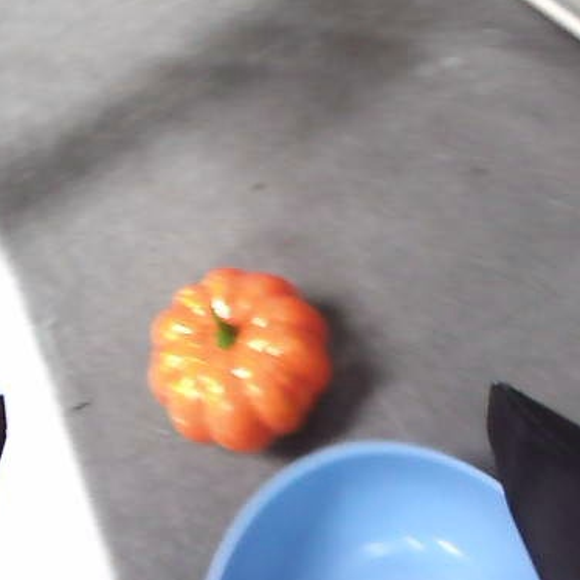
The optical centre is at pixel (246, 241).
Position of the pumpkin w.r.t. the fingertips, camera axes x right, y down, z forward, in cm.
(-0.4, 2.6, 17.7)
